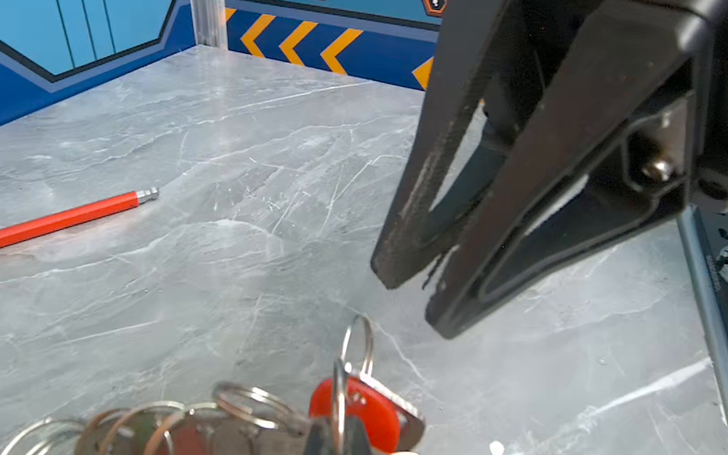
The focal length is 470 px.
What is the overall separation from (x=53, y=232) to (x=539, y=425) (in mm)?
385

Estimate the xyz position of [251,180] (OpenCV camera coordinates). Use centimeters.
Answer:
(-11.3, -4.5, 46.2)

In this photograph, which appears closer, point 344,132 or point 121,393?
point 121,393

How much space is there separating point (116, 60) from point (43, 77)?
119 millimetres

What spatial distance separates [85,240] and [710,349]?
1.543ft

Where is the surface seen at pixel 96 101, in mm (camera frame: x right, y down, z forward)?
(-347, -153, 577)

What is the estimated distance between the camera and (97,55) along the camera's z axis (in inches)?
25.50

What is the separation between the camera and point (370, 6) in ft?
2.315

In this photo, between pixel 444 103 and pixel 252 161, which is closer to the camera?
pixel 444 103

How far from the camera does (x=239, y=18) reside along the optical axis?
2.633ft

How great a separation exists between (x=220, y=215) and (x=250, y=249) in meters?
0.054

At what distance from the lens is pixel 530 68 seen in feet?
0.447

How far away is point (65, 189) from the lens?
1.407 ft

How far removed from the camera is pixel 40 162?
462 mm

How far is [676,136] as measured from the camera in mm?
116

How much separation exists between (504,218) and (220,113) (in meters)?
0.531

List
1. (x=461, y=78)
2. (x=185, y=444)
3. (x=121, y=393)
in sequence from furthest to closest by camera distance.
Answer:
(x=121, y=393), (x=461, y=78), (x=185, y=444)

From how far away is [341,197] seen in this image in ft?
1.479

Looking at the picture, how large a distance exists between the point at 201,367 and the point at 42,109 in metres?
0.447

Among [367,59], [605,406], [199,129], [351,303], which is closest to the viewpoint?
[605,406]

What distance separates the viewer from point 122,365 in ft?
0.968

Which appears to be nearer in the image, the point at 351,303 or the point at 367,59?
the point at 351,303

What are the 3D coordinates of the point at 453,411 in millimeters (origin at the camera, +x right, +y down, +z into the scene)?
(51, 98, 292)
